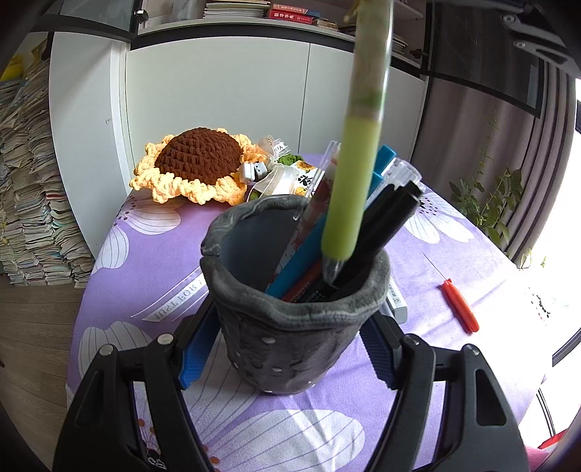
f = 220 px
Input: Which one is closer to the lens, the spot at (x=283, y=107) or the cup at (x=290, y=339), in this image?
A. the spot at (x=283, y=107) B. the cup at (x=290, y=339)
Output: B.
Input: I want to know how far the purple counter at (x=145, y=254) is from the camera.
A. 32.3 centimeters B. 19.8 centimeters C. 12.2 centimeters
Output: B.
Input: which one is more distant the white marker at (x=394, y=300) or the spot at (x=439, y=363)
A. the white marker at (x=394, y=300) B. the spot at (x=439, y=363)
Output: A.
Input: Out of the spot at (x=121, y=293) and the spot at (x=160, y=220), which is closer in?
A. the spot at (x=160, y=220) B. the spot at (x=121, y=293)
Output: B.
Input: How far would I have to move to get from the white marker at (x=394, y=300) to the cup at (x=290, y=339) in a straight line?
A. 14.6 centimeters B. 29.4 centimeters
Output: A.
